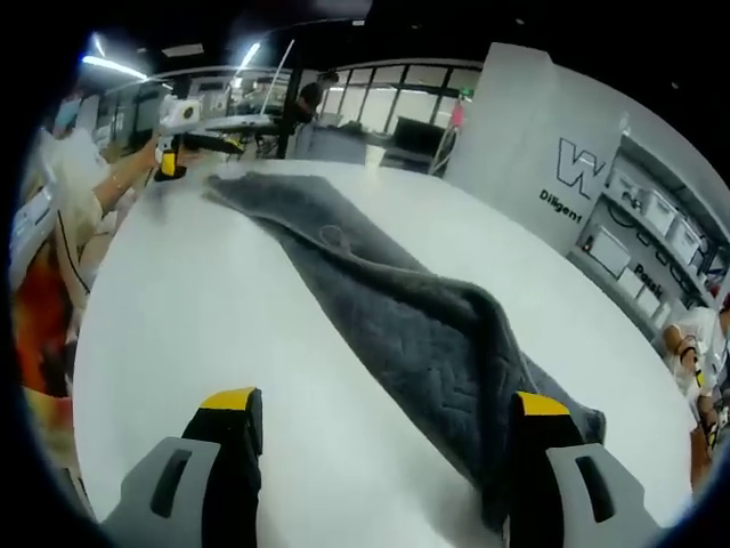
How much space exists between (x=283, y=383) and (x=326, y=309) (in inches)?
3.32

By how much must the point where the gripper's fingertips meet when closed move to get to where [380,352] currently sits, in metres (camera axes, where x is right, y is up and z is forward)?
(-0.009, -0.001, 0.066)

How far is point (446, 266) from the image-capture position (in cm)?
35.5

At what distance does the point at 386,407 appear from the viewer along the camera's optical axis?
16.0 centimetres

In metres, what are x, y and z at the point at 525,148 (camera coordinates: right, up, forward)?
(1.546, 1.417, 1.888)

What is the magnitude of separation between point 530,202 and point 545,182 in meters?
0.29

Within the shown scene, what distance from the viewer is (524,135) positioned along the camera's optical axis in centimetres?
183.1

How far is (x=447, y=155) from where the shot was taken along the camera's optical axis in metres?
2.41

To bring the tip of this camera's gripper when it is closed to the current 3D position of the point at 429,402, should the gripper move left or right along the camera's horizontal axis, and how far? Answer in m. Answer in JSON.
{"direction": "right", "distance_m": 0.028}

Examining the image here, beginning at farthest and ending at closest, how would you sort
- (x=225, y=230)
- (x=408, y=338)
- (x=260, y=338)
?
(x=225, y=230) → (x=408, y=338) → (x=260, y=338)

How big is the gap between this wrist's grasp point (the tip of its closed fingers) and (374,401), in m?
0.05

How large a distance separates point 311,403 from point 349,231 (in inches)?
10.14

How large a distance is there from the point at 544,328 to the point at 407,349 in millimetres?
249

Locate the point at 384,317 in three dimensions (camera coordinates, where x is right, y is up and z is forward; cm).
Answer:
(0.7, -3.1, 22.4)

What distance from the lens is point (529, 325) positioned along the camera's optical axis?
293 mm

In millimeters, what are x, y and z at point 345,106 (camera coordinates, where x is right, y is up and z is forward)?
(-750, 4103, 4447)

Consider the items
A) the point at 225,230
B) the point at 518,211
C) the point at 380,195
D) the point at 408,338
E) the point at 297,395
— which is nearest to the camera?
the point at 297,395

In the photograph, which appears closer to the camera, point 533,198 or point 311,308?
point 311,308

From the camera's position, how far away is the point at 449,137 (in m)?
2.27

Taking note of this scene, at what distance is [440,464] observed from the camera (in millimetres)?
129

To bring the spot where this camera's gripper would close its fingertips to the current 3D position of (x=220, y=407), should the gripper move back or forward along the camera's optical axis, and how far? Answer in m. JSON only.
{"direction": "back", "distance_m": 0.055}

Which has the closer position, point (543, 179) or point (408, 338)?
point (408, 338)

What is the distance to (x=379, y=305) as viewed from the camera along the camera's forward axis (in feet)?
0.77

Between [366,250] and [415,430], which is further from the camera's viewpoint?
[366,250]

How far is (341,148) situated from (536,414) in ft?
8.64

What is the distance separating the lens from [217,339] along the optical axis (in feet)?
0.52

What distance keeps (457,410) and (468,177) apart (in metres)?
2.78
